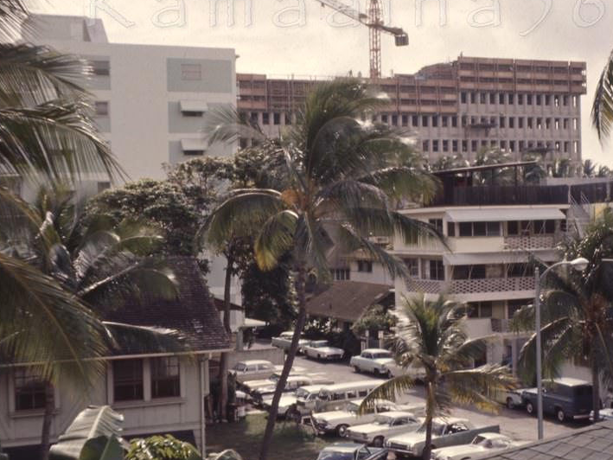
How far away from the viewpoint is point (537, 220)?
41.4m

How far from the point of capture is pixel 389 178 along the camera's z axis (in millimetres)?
20488

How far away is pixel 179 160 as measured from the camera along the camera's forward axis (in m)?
49.6

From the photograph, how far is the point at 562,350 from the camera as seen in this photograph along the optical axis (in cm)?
2432

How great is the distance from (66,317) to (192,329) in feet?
50.5

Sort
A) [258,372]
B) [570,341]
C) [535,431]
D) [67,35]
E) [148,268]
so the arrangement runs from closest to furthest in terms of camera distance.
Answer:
[148,268], [570,341], [535,431], [258,372], [67,35]

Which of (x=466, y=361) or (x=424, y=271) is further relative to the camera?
(x=424, y=271)

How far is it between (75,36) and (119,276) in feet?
110

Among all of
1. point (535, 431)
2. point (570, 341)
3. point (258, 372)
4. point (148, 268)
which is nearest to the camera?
point (148, 268)

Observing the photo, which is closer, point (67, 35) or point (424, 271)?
point (424, 271)

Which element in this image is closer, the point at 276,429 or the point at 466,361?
the point at 466,361

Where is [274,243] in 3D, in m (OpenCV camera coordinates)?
(-0.75, 0.32, 20.23)

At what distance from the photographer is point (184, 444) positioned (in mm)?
13795

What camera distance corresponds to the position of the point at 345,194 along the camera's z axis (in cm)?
1981

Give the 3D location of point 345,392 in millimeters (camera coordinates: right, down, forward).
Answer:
(1531, 6412, 33642)

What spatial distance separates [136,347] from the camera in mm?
22024

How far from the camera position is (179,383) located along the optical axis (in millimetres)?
23091

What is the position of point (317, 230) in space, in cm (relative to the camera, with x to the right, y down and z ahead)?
(27, 1, 2025)

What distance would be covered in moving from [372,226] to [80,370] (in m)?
12.2

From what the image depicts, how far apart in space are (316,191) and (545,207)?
76.3ft

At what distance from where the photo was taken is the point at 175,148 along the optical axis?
49642 mm

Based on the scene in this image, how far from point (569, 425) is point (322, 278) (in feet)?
52.5

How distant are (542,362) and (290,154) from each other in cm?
972
